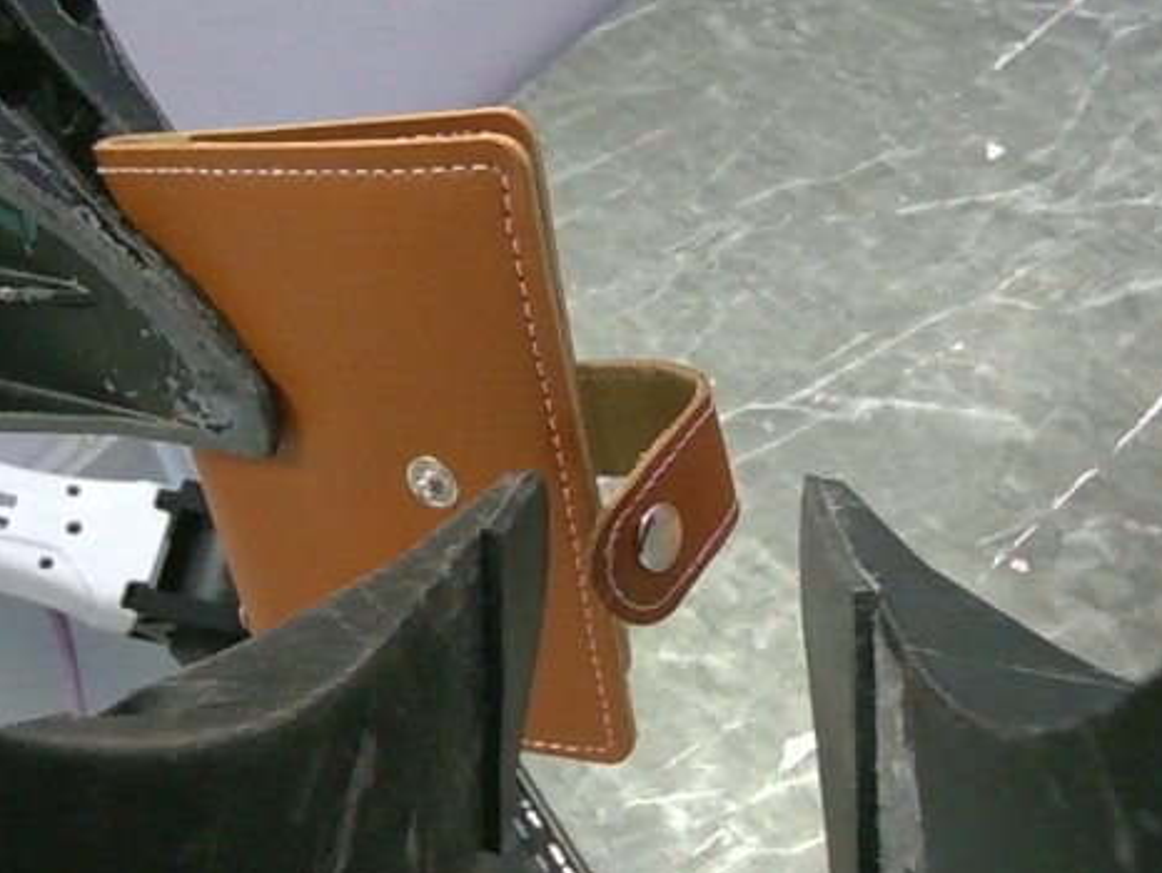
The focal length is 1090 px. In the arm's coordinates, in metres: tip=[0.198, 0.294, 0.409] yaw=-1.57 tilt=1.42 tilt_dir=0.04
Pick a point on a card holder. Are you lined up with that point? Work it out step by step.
Card holder: at (362, 238)
Spot straight below the gripper: (716, 551)
Gap right in the image ≈ -0.036 m
Gap up in the image ≈ 0.032 m
Image right, in the arm's axes = (cos(yaw), sin(yaw)) = (cos(-1.57), sin(-1.57)) = (0.001, -1.000)
Image up, in the arm's axes = (-sin(yaw), cos(yaw)) = (1.000, 0.001)
Move = gap right × image right + gap up × image up = -0.036 × (0.001, -1.000) + 0.032 × (1.000, 0.001) = (0.032, 0.036) m
Goal = tip + move = (0.198, 0.294) + (0.032, 0.036) = (0.230, 0.330) m
Length of the move = √(0.032² + 0.036²) = 0.048 m
Lined up (within 0.02 m)? 0.048 ≥ 0.02, so no
